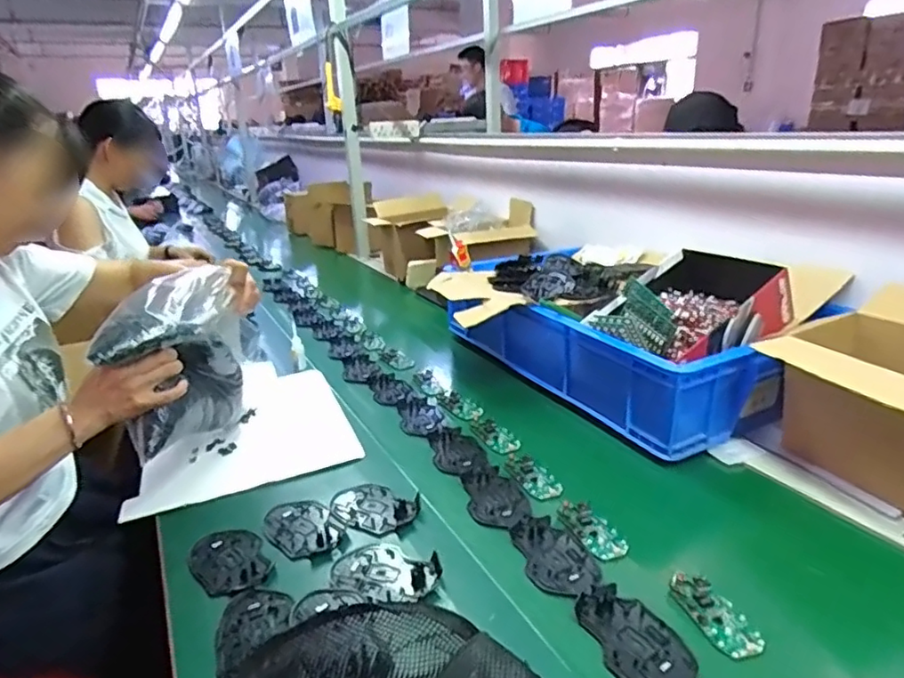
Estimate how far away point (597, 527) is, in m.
0.675
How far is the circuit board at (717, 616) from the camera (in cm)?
56.2
